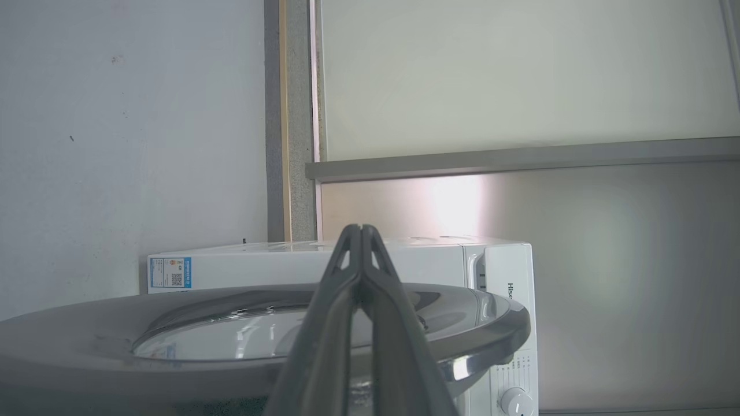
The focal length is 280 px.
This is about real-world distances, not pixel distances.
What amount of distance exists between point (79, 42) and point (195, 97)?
1.154 ft

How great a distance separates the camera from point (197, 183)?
87.6 centimetres

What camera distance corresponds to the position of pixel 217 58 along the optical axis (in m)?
1.033

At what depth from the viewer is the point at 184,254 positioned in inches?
24.33

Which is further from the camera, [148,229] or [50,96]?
[148,229]

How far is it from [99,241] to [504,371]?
814 mm

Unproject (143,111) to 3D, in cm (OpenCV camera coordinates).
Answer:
(-56.3, -22.5, 69.7)

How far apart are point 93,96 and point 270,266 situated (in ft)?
1.707

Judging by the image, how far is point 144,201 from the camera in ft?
2.241

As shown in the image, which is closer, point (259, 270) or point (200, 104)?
point (259, 270)

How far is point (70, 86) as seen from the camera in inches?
20.76

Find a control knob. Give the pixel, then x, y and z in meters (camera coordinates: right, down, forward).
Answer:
(516, 400), at (0.255, 0.341, 0.473)

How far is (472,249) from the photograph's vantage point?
507mm

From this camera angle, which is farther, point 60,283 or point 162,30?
point 162,30

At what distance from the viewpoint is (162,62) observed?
77.1 cm

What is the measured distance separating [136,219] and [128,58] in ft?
1.282

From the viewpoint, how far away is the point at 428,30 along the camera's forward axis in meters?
1.362

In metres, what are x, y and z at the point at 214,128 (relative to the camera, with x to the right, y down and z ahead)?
(-0.533, -0.252, 0.983)

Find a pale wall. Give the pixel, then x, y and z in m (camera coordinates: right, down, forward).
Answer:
[115, 115], at (-0.569, -0.193, 0.622)
